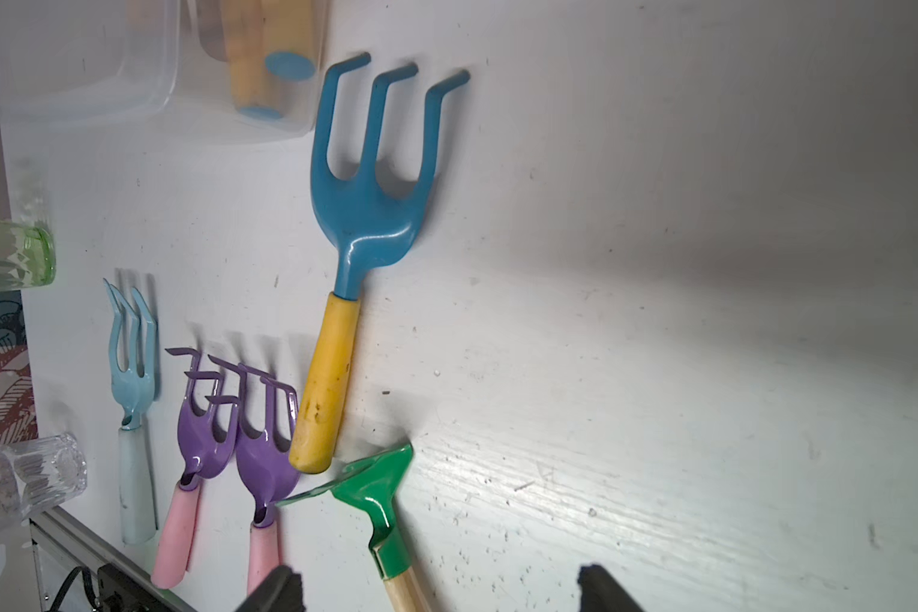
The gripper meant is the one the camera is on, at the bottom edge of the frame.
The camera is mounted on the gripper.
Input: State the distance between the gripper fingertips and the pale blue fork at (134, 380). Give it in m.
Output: 0.36 metres
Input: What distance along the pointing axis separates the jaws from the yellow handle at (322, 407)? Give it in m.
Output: 0.13 metres
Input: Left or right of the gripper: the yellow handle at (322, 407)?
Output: Left
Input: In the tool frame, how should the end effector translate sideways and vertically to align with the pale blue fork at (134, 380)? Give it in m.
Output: 0.26 metres left; 0.08 metres down
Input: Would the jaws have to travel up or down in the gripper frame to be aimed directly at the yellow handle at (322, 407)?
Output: Down
